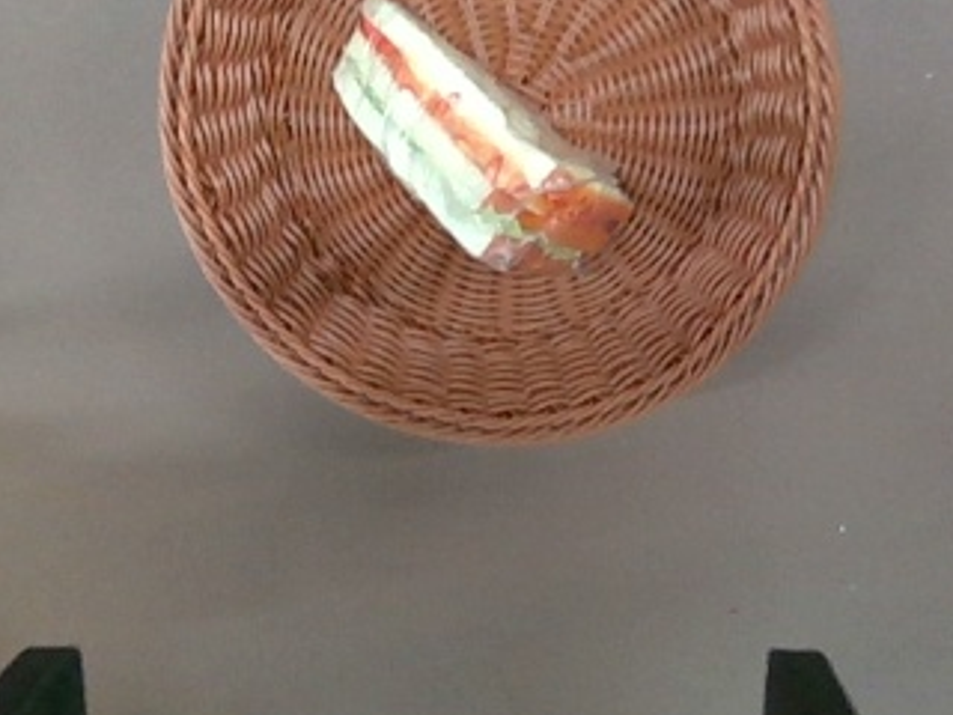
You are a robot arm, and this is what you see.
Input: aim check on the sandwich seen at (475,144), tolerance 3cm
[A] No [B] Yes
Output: A
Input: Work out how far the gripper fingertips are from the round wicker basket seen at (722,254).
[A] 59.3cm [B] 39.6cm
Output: B
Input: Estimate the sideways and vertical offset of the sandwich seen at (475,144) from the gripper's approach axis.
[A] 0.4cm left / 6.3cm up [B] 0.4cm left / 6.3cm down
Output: A
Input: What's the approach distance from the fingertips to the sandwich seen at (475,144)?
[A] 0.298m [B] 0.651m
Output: A
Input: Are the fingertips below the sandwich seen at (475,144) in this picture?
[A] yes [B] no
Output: A
